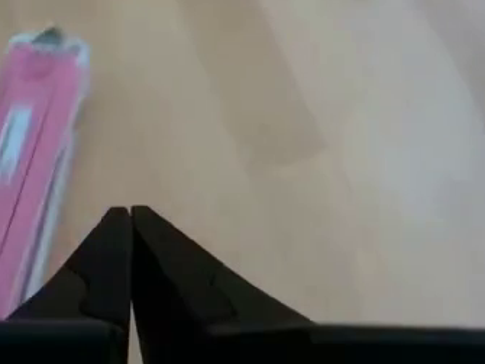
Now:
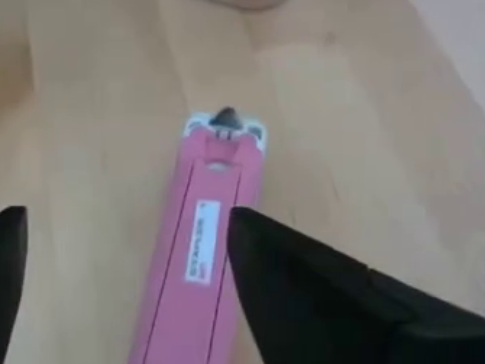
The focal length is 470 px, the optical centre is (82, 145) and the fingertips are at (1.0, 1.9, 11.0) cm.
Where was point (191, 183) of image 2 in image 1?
[6, 94]
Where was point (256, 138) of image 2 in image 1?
[76, 55]
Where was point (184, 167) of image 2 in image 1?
[1, 82]
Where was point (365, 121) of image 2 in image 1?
[188, 61]
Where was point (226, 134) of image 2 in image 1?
[47, 51]
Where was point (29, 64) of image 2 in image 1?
out of view
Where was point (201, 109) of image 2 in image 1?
[28, 32]
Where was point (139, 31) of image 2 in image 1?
out of view
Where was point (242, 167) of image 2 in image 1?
[58, 80]
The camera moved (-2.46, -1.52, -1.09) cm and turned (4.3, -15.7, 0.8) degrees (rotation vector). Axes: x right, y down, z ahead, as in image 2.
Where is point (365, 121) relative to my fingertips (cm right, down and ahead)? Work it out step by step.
Same point in image 1: (188, 61)
Lens distortion: small, but the point shifts too little to triangulate reliably
Depth by eye ≈ 25.3 cm
Right of the camera ≈ 15.4 cm
Down from the camera ≈ -1.3 cm
Offset = (right, down, depth) - fingertips = (15.4, -1.3, 25.3) - (1.0, 1.9, 11.0) = (14.4, -3.2, 14.3) cm
Between the fingers? no
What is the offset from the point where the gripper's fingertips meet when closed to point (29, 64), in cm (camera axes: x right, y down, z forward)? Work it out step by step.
Same point in image 1: out of view, so can't triangulate
Depth by eye ≈ 32.5 cm
Right of the camera = (x - centre x) * depth / focal length = (29 - 82) * 32.5 / 470 = -3.7 cm
Down from the camera = (y - centre y) * depth / focal length = (64 - 145) * 32.5 / 470 = -5.6 cm
Offset = (right, down, depth) - fingertips = (-3.7, -5.6, 32.5) - (1.0, 1.9, 11.0) = (-4.7, -7.5, 21.5) cm
Between the fingers? no
